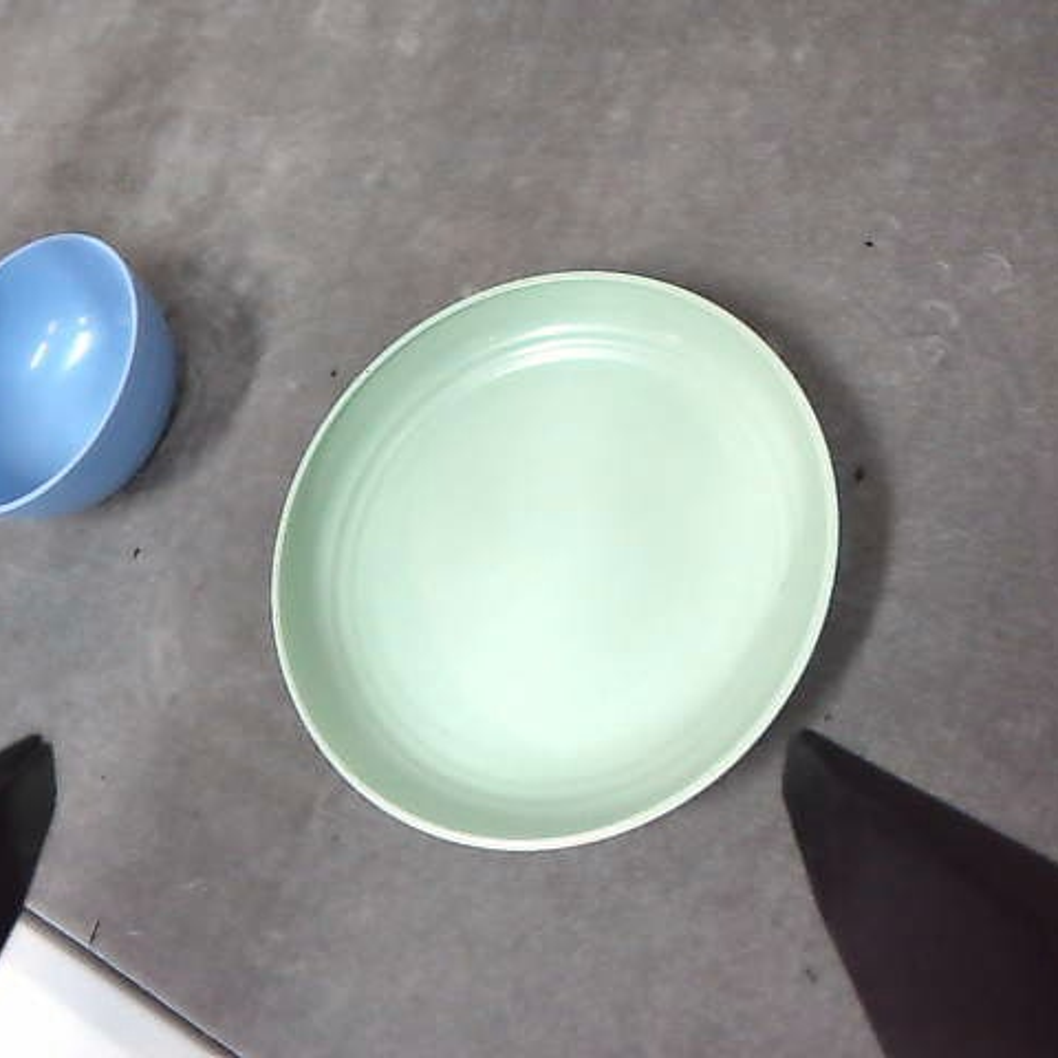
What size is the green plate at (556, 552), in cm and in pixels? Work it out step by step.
Actual span: about 19.4 cm
Edges: (555, 276), (555, 845)
Apparent span = 845 - 276 = 569 px
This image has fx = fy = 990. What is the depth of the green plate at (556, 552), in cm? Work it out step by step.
Depth = focal length * actual span / apparent span = 990 * 19.4 / 569 = 33.8 cm
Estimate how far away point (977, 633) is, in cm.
28.5
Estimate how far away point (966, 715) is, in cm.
28.0
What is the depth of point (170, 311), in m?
0.489
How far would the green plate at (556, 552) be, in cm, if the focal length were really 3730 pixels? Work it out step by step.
Depth = focal length * actual span / apparent span = 3730 * 19.4 / 569 = 127.2 cm
